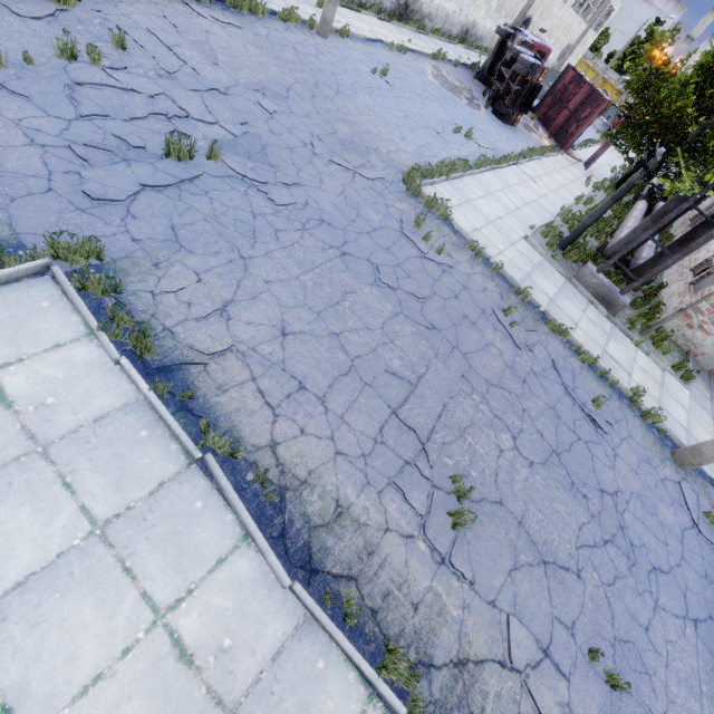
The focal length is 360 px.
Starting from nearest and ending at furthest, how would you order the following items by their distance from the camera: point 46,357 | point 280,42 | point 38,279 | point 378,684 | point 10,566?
point 10,566
point 378,684
point 46,357
point 38,279
point 280,42

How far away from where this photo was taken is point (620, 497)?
6.96 meters

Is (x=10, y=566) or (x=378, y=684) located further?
(x=378, y=684)

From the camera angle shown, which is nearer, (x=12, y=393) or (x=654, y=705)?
(x=12, y=393)

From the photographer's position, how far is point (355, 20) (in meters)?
17.7

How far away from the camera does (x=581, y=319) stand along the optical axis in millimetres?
10555

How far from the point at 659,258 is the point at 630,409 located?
205 inches

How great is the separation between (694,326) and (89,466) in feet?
56.5

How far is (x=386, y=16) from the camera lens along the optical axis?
20.3 metres

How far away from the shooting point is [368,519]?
4.54 m

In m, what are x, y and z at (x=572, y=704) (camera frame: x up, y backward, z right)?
(-4.30, -4.41, 2.67)

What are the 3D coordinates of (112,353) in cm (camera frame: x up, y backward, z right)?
(4, -411, -282)

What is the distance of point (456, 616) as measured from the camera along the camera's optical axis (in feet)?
14.3

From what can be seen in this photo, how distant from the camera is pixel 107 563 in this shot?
128 inches

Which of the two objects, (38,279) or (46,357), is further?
(38,279)

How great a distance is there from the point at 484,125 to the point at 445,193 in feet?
32.6

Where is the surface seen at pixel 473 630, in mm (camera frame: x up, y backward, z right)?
(-3350, -4367, 1426)

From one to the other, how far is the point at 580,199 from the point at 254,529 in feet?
68.6

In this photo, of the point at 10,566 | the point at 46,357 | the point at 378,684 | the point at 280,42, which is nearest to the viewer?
the point at 10,566

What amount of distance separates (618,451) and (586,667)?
4513 millimetres

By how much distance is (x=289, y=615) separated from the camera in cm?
364

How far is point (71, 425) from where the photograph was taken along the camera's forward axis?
12.1 ft

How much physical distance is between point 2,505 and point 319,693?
3.38 m
